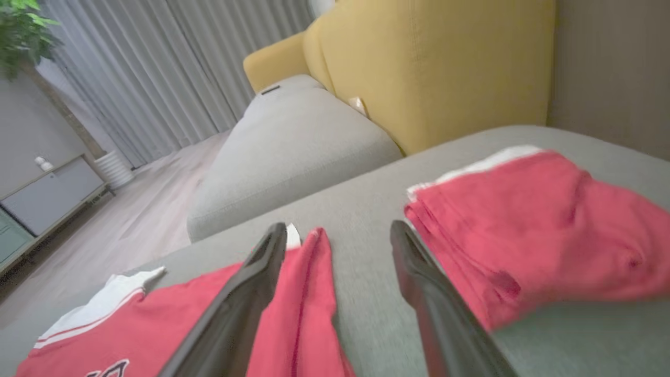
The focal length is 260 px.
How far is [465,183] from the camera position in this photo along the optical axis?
0.762 ft

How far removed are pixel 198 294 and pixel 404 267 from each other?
266 millimetres

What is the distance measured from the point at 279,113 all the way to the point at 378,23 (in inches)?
24.54

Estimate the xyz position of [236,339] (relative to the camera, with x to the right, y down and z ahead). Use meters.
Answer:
(-0.025, 0.033, 0.065)

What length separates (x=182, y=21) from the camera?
2875 millimetres

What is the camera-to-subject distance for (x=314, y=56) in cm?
170.0

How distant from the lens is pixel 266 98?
1660mm

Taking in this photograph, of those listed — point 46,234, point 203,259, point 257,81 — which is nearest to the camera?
point 203,259

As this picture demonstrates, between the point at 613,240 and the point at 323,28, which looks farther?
the point at 323,28

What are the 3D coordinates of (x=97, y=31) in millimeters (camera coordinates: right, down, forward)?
(-2713, -2029, 2766)

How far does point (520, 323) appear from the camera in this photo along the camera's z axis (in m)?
0.164

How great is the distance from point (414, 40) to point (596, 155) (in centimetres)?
33.1

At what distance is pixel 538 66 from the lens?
487 mm

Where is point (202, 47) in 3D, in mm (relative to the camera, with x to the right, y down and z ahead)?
(-1597, -1942, 3035)

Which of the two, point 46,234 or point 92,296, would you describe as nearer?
point 92,296

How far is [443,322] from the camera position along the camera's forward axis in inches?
2.60

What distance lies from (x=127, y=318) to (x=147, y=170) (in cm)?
357.2

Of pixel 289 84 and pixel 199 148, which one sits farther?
pixel 199 148

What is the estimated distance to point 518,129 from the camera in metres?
0.403

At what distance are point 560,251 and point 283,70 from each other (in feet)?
9.338

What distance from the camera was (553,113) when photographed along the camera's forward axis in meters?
0.547

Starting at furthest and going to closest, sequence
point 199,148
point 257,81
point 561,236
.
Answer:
1. point 199,148
2. point 257,81
3. point 561,236

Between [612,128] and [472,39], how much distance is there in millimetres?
308
